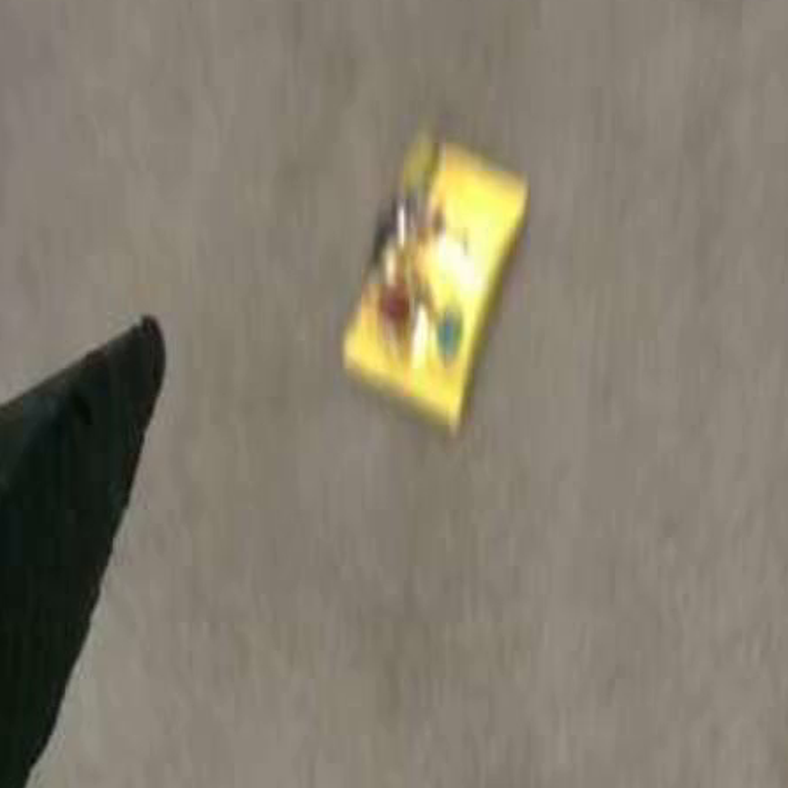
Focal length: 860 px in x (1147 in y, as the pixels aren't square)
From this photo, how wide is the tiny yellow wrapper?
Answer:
The tiny yellow wrapper: about 57mm.
